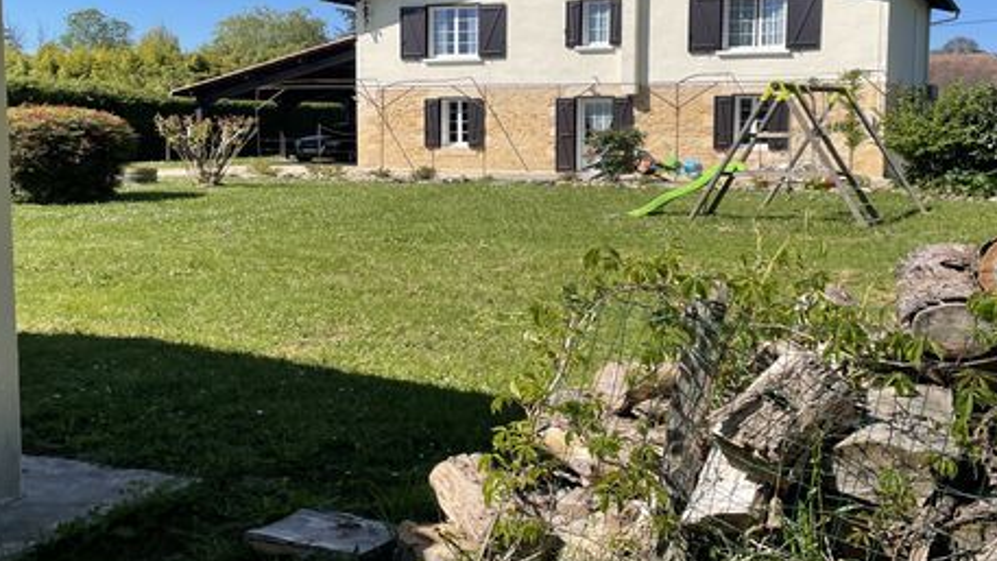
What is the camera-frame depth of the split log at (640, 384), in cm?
342.2
